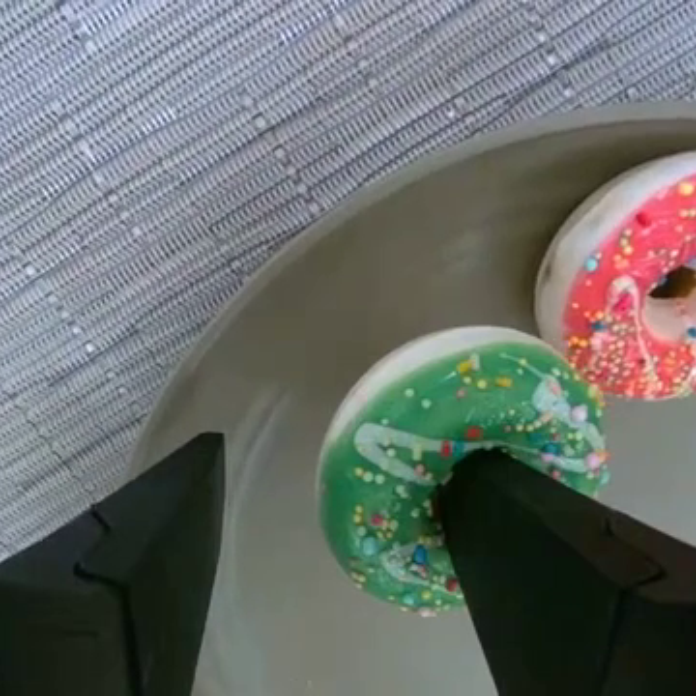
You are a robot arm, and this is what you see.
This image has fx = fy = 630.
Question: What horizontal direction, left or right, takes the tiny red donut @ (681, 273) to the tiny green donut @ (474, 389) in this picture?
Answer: left

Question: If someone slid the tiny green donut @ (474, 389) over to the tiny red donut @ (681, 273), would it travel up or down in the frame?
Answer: up

